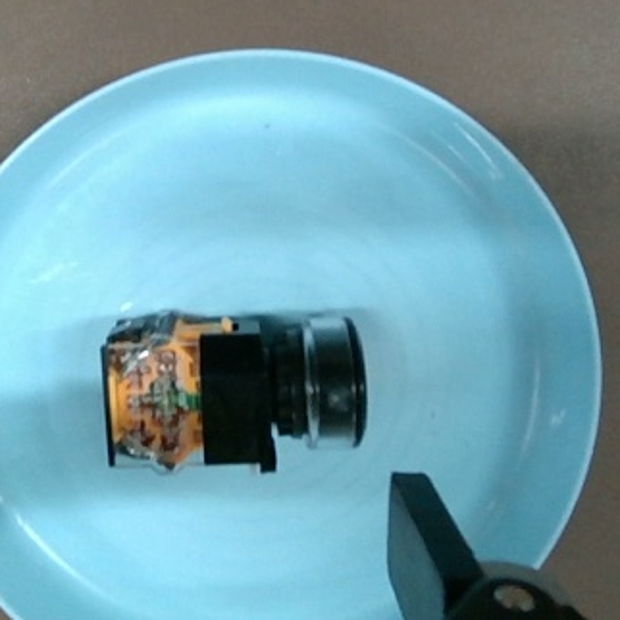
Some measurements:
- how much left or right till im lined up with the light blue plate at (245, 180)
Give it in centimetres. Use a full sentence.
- The lateral move that lines the hand up with the light blue plate at (245, 180) is 1.8 centimetres right.
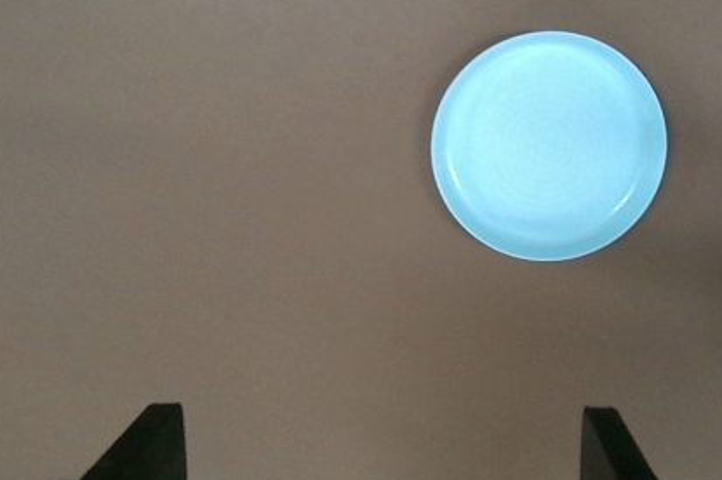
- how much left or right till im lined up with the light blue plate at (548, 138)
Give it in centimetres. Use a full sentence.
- The lateral move that lines the hand up with the light blue plate at (548, 138) is 11.0 centimetres right.
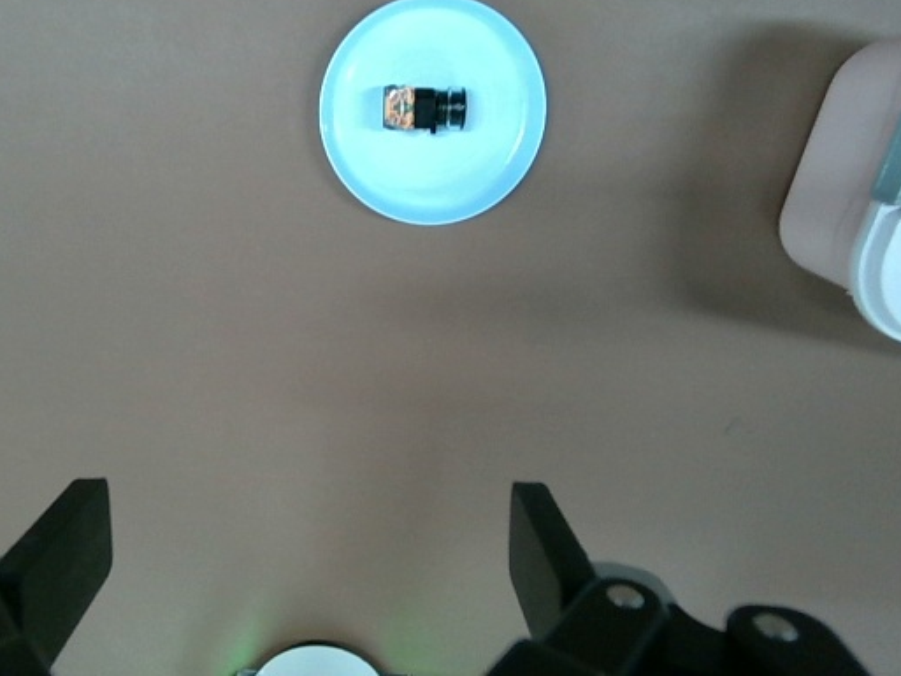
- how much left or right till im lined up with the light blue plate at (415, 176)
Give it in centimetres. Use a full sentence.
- The lateral move that lines the hand up with the light blue plate at (415, 176) is 6.2 centimetres right.
